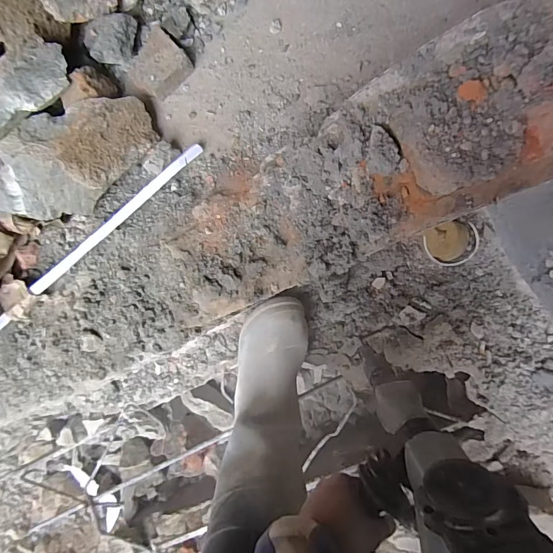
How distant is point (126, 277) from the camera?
492 millimetres

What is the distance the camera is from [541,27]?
247 millimetres

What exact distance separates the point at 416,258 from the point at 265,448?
0.394 meters

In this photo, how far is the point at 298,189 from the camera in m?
0.391

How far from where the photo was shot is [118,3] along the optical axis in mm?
469

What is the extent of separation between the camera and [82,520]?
1306 millimetres

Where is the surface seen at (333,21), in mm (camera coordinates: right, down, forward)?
(75, -331, 462)

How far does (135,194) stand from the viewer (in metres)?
0.500

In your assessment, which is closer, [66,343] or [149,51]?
[149,51]

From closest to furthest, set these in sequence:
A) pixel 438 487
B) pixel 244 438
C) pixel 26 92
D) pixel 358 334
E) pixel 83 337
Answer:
pixel 438 487, pixel 26 92, pixel 83 337, pixel 244 438, pixel 358 334

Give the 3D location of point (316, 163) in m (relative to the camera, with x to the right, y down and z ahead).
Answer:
(0.039, -0.110, 0.359)

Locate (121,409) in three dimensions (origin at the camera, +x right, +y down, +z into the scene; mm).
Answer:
(-314, 262, 848)

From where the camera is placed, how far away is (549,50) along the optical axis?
242 mm

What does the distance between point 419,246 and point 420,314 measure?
123 mm

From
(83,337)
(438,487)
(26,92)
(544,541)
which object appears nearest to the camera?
(544,541)

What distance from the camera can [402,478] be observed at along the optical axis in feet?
1.525

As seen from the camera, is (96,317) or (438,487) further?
(96,317)

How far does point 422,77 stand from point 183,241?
31.1cm

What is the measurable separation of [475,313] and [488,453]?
9.60 inches

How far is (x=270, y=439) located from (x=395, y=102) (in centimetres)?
50.7

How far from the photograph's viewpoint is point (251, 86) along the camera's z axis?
486 mm

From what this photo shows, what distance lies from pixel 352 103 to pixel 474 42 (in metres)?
0.106

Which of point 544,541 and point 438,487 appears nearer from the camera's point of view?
point 544,541
